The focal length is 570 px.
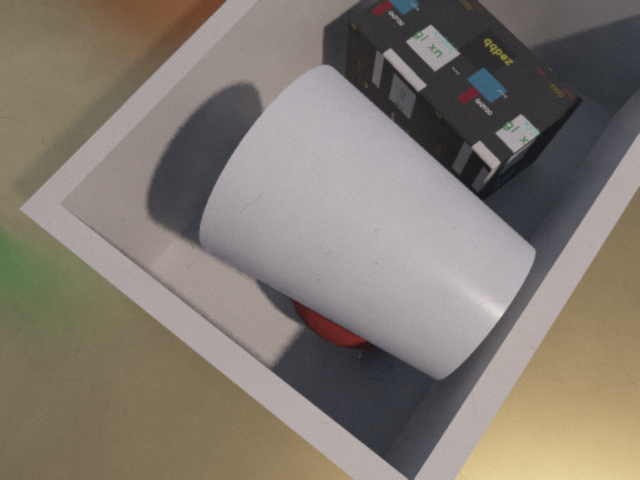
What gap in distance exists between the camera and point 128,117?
25.0 centimetres

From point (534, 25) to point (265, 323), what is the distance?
0.842ft

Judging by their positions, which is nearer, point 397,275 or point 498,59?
point 397,275

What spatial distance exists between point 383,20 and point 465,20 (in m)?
0.046

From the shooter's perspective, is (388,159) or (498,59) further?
(498,59)

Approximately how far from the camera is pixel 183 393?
12.93 inches

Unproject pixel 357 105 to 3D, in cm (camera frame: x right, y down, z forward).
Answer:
(1.4, -4.9, 20.8)

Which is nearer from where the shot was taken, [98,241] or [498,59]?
[98,241]

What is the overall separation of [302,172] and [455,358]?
8.3cm

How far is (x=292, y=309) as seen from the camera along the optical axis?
1.119 feet

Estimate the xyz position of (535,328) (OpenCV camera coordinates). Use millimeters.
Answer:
(83, 34, 220)

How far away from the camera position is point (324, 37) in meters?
0.361

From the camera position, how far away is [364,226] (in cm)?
19.2

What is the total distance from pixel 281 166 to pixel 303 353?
16.8 cm

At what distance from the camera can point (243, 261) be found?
0.215 metres

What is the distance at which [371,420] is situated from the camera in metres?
0.321

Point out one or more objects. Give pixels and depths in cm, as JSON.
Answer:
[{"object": "cup", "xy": [364, 226], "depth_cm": 19.2}]

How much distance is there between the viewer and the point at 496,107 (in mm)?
301
